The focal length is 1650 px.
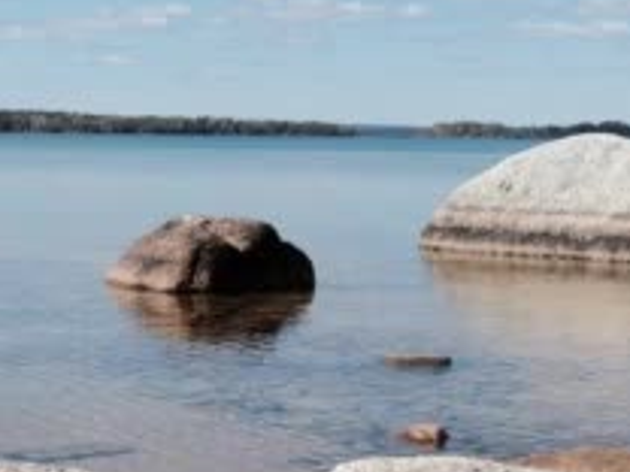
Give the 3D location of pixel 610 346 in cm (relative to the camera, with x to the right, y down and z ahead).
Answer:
(453, 169, 2632)

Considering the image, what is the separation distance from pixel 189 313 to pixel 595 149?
44.4 ft

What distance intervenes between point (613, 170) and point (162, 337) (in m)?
16.0

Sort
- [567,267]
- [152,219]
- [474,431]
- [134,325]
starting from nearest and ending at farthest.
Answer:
[474,431] → [134,325] → [567,267] → [152,219]

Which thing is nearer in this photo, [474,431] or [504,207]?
[474,431]

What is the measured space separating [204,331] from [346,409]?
726 cm

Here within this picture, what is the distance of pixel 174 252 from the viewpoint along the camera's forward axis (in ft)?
107

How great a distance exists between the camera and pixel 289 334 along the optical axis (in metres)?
27.4

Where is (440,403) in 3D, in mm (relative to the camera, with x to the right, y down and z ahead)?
(1548, 2091, 21072)

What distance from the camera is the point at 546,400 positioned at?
70.3ft

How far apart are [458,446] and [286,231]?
38155mm

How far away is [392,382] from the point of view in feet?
74.6

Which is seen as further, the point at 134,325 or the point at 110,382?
the point at 134,325

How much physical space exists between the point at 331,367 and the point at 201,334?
3637 millimetres

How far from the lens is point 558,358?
2501 centimetres

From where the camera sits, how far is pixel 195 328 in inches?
1089

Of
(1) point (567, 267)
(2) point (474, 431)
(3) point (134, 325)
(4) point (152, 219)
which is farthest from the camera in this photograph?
(4) point (152, 219)

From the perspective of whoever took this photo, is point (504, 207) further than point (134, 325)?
Yes

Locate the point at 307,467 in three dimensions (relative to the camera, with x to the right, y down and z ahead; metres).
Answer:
(-0.09, 2.32, 16.84)

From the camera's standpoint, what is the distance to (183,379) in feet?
72.7

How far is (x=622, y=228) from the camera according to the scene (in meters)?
38.6

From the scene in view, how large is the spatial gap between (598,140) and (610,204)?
1528mm

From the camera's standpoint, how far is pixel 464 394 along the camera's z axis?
21.8 metres
